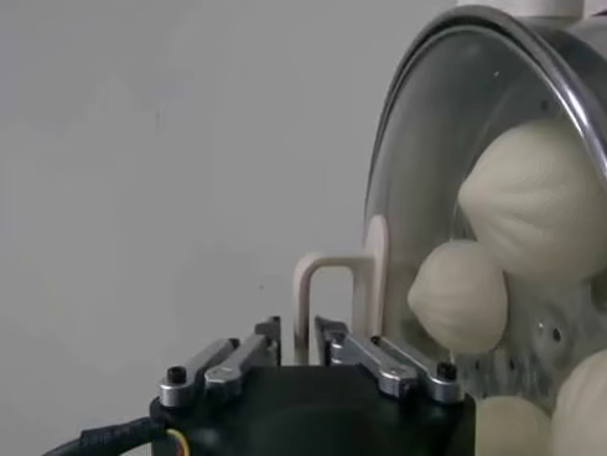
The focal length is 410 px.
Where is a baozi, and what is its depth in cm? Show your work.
Position in the image: (456, 294)
Opposite edges: (429, 257), (497, 342)
Apparent size = sqrt((497 - 429)^2 + (342 - 257)^2) = 109 px
True size ≈ 6.7 cm
Depth = focal length * true size / apparent size = 410 * 6.7 / 109 = 25.2 cm
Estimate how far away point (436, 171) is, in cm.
27.5
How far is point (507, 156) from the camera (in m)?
0.184
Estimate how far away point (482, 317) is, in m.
0.247
